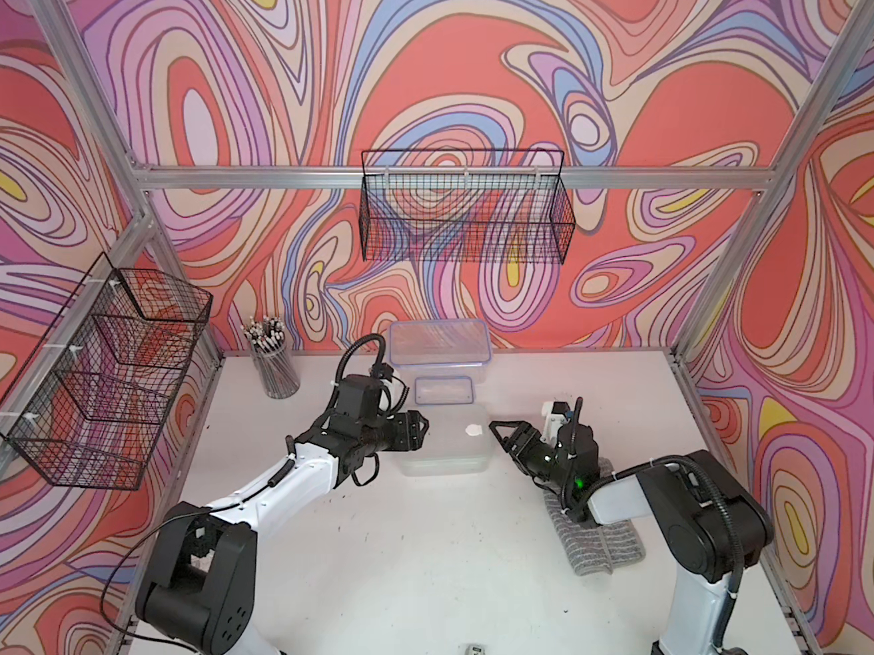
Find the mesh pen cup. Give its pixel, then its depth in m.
(280, 377), 1.093 m
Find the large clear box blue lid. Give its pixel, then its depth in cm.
(416, 347), 124.9 cm
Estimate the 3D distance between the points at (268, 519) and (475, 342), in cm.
83.7
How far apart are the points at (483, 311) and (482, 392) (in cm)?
20.1
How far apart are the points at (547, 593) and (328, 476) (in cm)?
48.4
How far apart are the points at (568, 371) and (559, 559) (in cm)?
48.1
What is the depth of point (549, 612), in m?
0.833
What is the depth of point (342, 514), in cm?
95.8
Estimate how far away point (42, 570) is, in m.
0.711
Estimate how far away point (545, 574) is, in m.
0.873
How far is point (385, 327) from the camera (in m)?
1.181
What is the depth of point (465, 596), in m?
0.855
